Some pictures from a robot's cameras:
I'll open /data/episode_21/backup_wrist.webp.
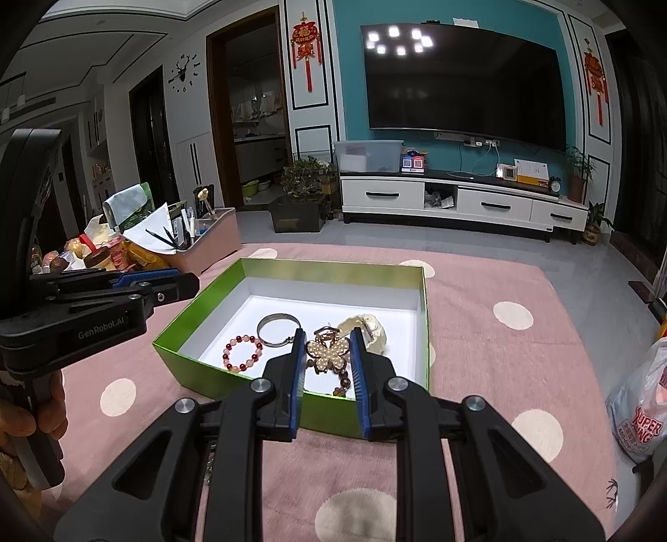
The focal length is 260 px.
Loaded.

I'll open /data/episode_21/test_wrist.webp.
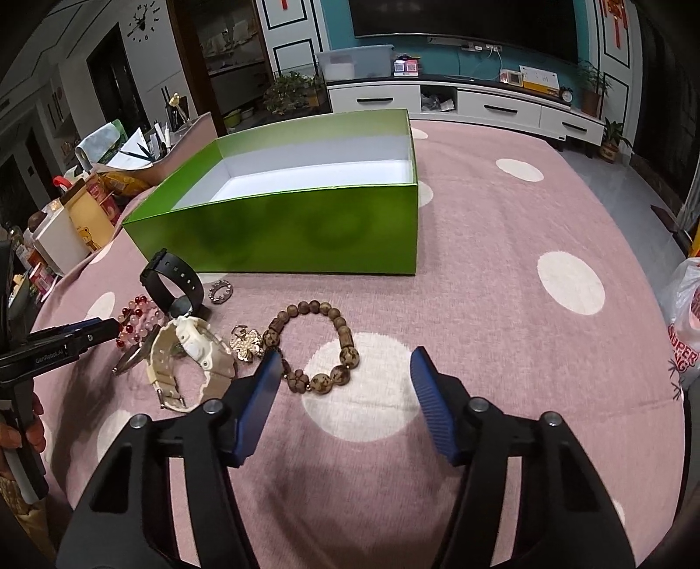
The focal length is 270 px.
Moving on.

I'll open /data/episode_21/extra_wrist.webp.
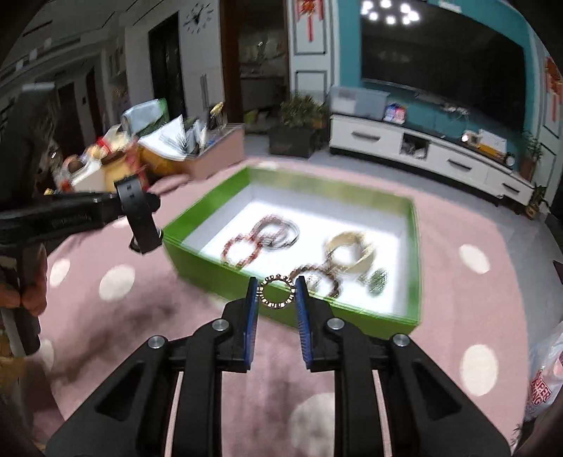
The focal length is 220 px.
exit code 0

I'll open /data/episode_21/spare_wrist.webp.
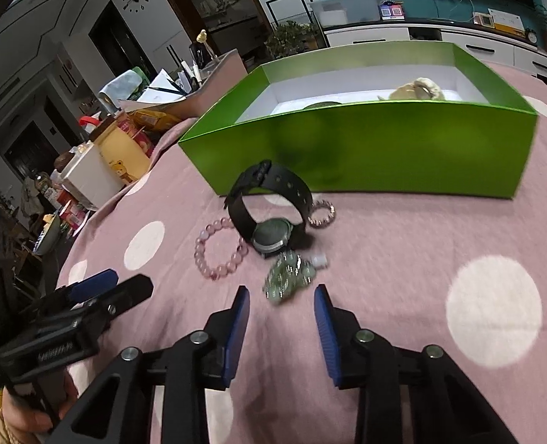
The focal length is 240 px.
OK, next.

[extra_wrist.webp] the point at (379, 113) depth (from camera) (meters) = 1.4
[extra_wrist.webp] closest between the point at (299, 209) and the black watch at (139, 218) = black watch at (139, 218)
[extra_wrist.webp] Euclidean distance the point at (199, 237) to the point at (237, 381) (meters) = 0.2
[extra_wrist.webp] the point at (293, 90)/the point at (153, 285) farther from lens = point at (293, 90)
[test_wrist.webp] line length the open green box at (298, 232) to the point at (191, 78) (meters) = 2.8
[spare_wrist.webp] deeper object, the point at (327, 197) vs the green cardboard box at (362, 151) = point at (327, 197)
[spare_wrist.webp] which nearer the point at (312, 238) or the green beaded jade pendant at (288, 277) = green beaded jade pendant at (288, 277)
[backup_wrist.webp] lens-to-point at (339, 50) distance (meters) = 1.5
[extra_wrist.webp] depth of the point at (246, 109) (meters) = 2.9
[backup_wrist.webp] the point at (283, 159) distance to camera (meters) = 3.8
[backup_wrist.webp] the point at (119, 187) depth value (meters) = 2.6
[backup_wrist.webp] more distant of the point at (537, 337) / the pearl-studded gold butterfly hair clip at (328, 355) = point at (537, 337)
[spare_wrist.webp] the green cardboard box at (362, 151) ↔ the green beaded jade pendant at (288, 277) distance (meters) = 0.1
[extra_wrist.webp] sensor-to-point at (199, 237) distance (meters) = 0.3
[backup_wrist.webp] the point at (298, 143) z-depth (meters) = 2.0
